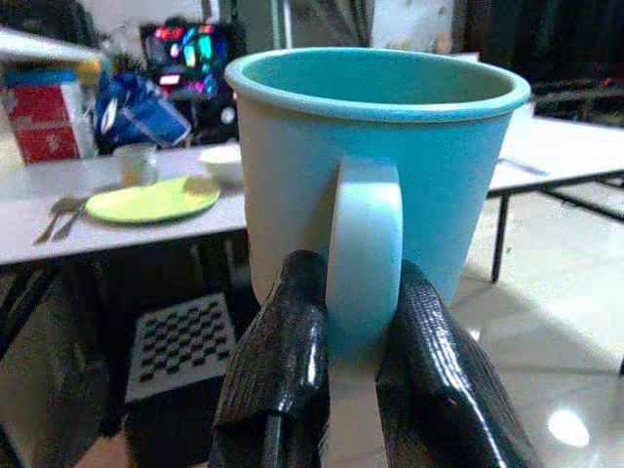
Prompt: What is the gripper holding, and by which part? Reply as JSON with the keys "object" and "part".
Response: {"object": "light blue-green mug", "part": "handle"}

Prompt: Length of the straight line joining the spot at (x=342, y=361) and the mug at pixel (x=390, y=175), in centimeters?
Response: 3.9

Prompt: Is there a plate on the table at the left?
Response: Yes, there is.

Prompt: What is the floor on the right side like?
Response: It is a pale, shiny floor that reflects the light.

